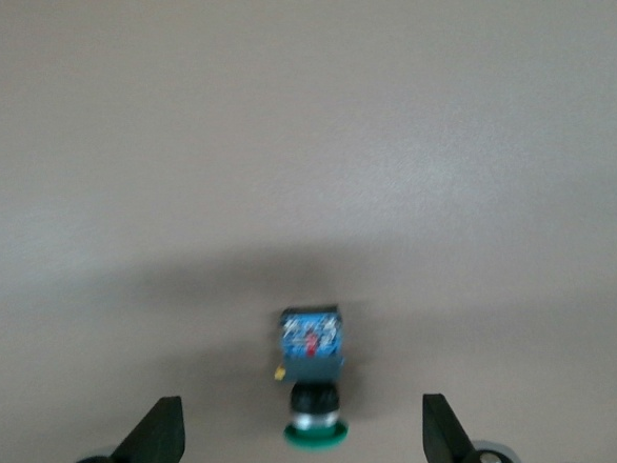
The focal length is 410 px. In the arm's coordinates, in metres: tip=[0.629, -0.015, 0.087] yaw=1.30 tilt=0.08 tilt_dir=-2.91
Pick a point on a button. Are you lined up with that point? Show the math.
Button: at (311, 380)
Going straight down, the gripper lands at: (314, 355)
Error right in the image ≈ -0.002 m
Error up in the image ≈ -0.016 m
Image right, in the arm's axes = (cos(yaw), sin(yaw)) = (cos(1.30), sin(1.30)) = (0.267, 0.964)
Image up, in the arm's axes = (-sin(yaw), cos(yaw)) = (-0.964, 0.267)
Move = error right · image right + error up · image up = -0.002 · (0.267, 0.964) + (-0.016) · (-0.964, 0.267) = (0.015, -0.006) m
New position = tip + move = (0.629, -0.015) + (0.015, -0.006) = (0.644, -0.021) m
Length of the move = √(0.015² + (-0.006)²) = 0.016 m
Lined up (within 0.02 m)? 0.016 < 0.02, so yes
